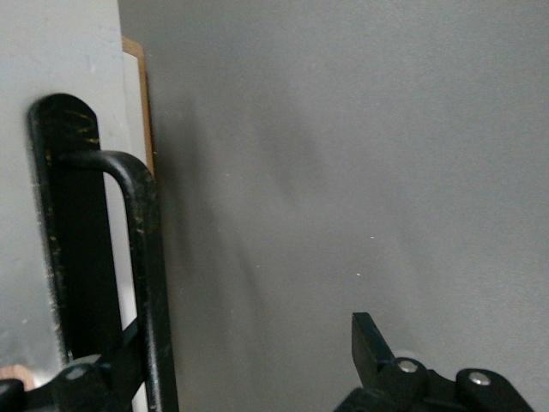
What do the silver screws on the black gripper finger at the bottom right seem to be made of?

Shiny metal

Next, the distance between the point at x=110, y=368 and the black bar handle @ x=145, y=283. Report lengths in centimetres.

3.0

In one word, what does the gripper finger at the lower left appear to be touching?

Handle

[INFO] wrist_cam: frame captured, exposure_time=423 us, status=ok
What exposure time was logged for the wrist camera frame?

423 us

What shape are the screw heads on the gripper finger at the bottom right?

The screw heads are round.

